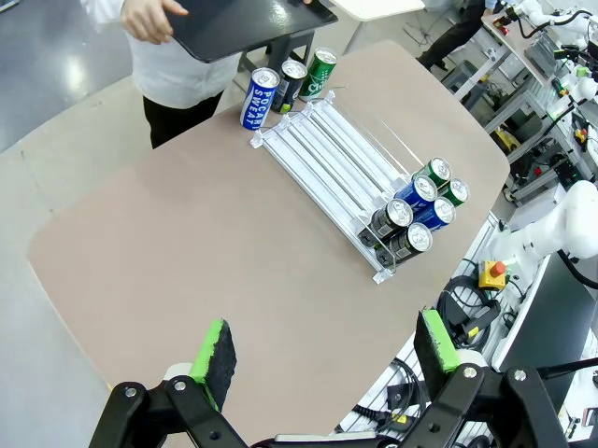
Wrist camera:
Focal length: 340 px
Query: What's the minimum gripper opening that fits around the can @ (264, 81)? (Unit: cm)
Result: 4.8 centimeters.
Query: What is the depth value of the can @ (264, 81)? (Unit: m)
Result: 0.568 meters.
